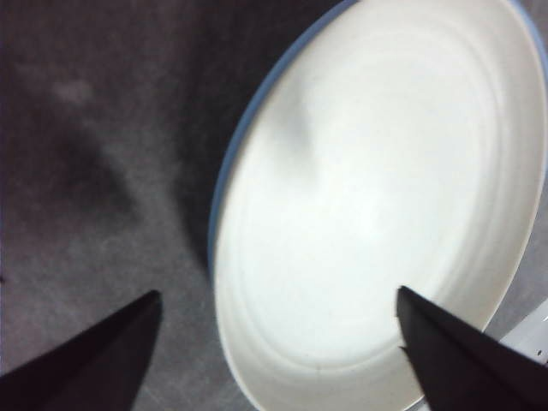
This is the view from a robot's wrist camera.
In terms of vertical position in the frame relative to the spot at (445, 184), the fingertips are further down.
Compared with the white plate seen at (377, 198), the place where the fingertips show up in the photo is lower.
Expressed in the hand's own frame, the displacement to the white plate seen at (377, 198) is 5cm right, 1cm up and 7cm forward.
